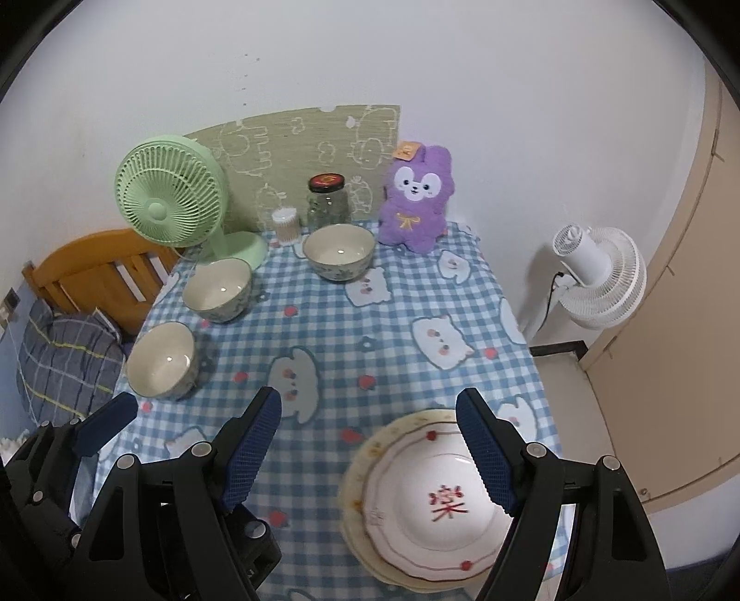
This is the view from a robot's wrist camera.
So the gripper opens to 4 in. Is the cream bowl at (x=337, y=251) narrow enough for it? -> no
Right or left: which way would the green desk fan need to move to be horizontally centred in the frame? -> right
would the black lid travel farther from the camera or closer to it on its way to the green desk fan? -> closer
Measured against the purple plush, does the green desk fan sit left or right in the frame? -> left
In image coordinates, is the cream bowl at (x=337, y=251) located right or left of the green desk fan? -> right
To bring the green desk fan to the black lid, should the robot move it toward the left or the right side of the image? -> right
